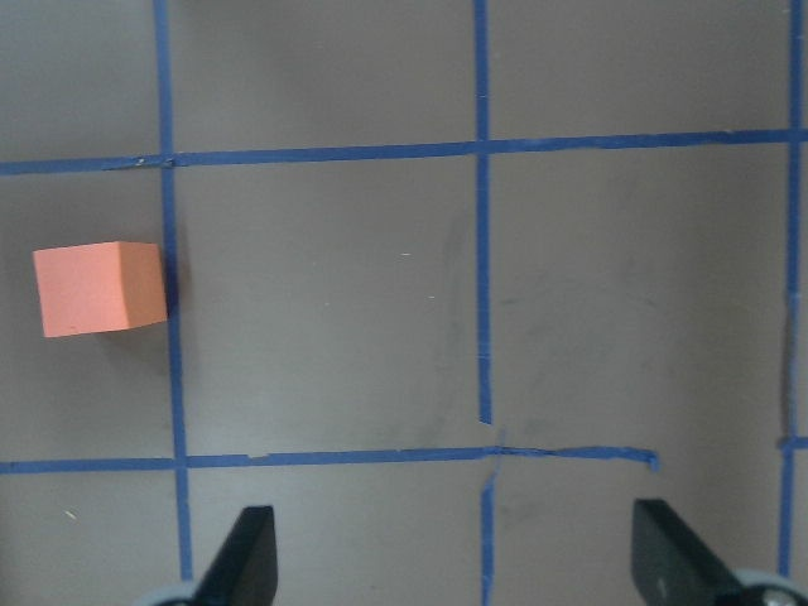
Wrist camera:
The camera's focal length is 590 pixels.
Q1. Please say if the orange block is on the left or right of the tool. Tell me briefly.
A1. Confirmed: left.

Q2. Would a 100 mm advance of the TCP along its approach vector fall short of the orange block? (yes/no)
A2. yes

